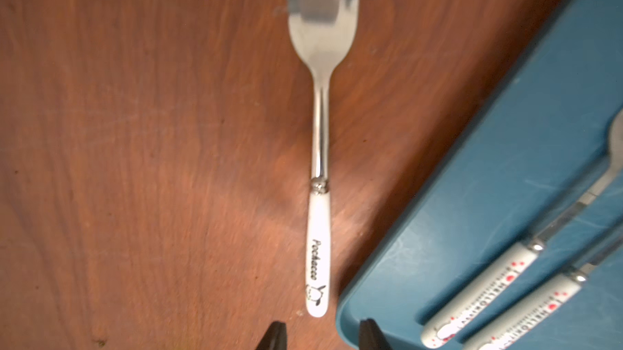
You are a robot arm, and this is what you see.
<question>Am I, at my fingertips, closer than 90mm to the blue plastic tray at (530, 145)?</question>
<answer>No.</answer>
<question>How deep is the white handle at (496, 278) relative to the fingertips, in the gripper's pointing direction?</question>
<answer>2.5cm.</answer>
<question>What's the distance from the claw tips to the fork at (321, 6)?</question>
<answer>10.9cm.</answer>
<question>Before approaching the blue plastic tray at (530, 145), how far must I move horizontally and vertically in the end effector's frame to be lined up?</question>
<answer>8.5cm to the right, 6.1cm up.</answer>
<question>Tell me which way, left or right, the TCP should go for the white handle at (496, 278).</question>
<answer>Right.</answer>
